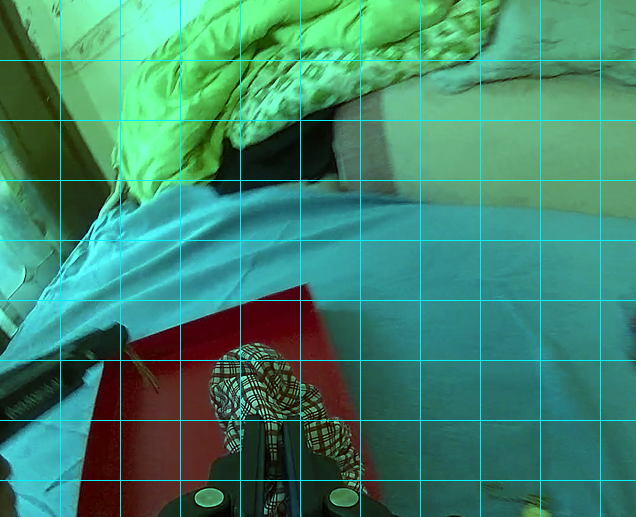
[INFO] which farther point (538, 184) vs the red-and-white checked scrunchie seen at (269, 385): Point (538, 184).
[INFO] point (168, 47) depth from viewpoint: 26.7 in.
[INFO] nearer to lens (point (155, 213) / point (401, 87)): Point (401, 87).
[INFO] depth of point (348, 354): 12.8 in.
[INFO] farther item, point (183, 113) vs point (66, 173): Point (66, 173).
